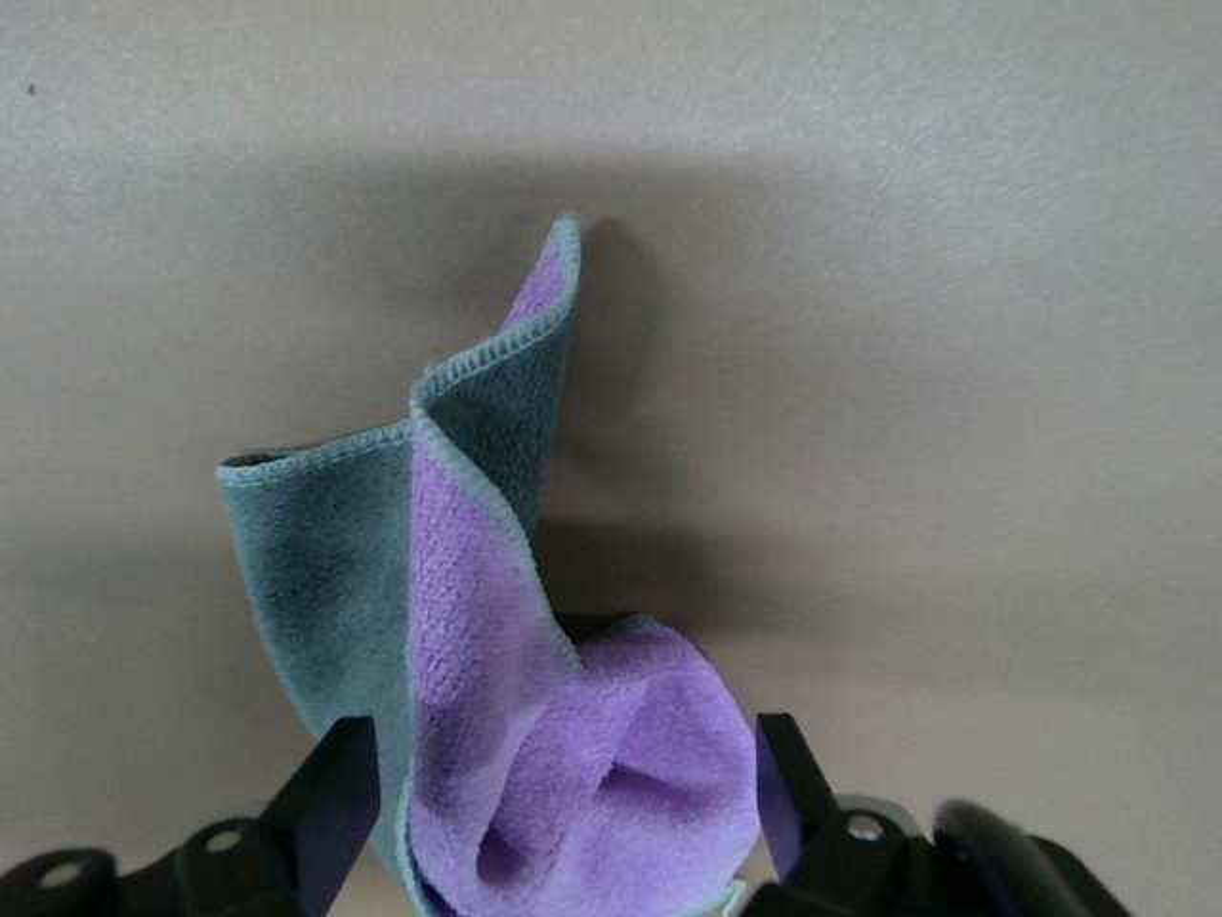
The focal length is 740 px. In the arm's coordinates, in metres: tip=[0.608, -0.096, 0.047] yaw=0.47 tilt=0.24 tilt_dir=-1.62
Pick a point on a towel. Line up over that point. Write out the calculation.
Towel: at (480, 575)
Where the gripper would land: (576, 695)
Error right in the image ≈ -0.014 m
Error up in the image ≈ 0.044 m
Image right, in the arm's axes = (cos(yaw), sin(yaw)) = (cos(0.47), sin(0.47)) = (0.892, 0.453)
Image up, in the arm's axes = (-sin(yaw), cos(yaw)) = (-0.453, 0.892)
Move = error right · image right + error up · image up = -0.014 · (0.892, 0.453) + 0.044 · (-0.453, 0.892) = (-0.032, 0.033) m
Goal = tip + move = (0.608, -0.096) + (-0.032, 0.033) = (0.576, -0.063) m
Distance to move = √((-0.032)² + 0.033²) = 0.046 m
Already lined up (within 0.02 m)? 0.046 ≥ 0.02, so no
